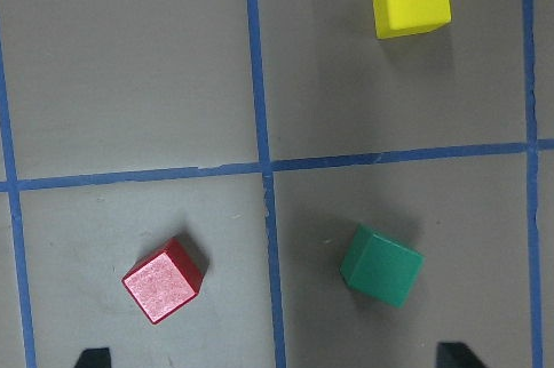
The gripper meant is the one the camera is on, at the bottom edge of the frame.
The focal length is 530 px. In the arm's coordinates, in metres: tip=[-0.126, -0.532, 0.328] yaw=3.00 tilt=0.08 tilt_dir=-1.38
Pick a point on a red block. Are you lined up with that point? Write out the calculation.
Red block: at (163, 281)
Going straight down, the gripper lands at: (255, 215)
Gap right in the picture ≈ -0.080 m
Gap up in the picture ≈ -0.049 m
Picture right, in the arm's axes = (cos(yaw), sin(yaw)) = (cos(3.00), sin(3.00)) = (-0.990, 0.141)
Picture up, in the arm's axes = (-sin(yaw), cos(yaw)) = (-0.141, -0.990)
Move = gap right × picture right + gap up × picture up = -0.080 × (-0.990, 0.141) + (-0.049) × (-0.141, -0.990) = (0.086, 0.037) m
Target = tip + move = (-0.126, -0.532) + (0.086, 0.037) = (-0.040, -0.495) m
Length of the move = √(0.086² + 0.037²) = 0.094 m
Lined up (within 0.02 m)? 0.094 ≥ 0.02, so no
